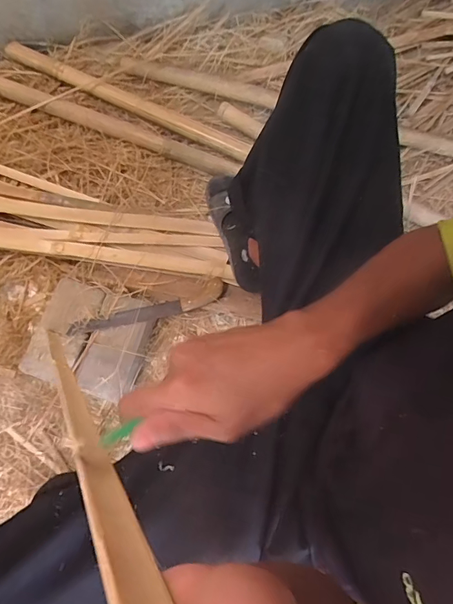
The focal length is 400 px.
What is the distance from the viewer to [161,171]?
37.43 inches

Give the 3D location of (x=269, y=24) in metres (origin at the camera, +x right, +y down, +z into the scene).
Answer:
(0.113, -0.733, 1.052)

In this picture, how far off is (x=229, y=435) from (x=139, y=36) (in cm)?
109.2

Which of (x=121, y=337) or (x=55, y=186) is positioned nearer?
(x=121, y=337)

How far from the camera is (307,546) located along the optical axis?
0.414 meters

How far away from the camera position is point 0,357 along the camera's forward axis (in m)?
0.851

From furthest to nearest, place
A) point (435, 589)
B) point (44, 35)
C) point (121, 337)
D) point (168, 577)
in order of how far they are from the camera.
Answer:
point (44, 35), point (121, 337), point (435, 589), point (168, 577)

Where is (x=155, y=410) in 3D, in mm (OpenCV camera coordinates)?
(-45, 69, 252)

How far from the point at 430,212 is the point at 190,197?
21.04 inches

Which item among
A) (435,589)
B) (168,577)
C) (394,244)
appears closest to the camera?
(168,577)

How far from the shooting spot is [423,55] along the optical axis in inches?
38.69

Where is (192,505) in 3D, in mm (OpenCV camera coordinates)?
(-34, 207, 406)

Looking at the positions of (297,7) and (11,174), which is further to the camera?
(297,7)

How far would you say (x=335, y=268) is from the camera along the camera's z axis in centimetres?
47.8

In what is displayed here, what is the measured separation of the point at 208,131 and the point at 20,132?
17.70 inches

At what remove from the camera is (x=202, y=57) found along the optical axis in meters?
1.019

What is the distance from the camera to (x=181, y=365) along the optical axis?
0.258 m

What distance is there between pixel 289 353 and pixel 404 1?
4.021 ft

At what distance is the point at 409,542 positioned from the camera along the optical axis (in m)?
0.261

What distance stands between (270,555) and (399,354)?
9.43 inches

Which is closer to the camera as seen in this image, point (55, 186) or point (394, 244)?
point (394, 244)

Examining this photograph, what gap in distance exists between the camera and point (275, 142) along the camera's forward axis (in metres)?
0.486

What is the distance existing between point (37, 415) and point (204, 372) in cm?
70.6
